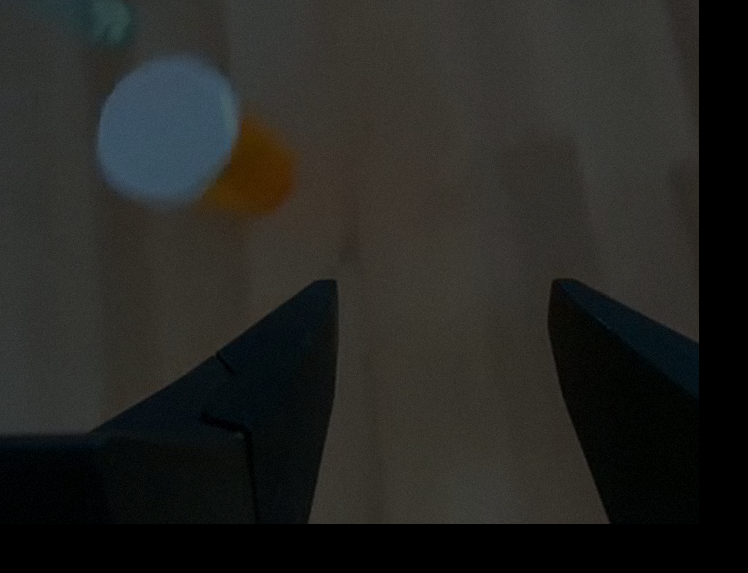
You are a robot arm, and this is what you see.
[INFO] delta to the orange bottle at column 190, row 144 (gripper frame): Left by 77mm, up by 13mm, forward by 81mm
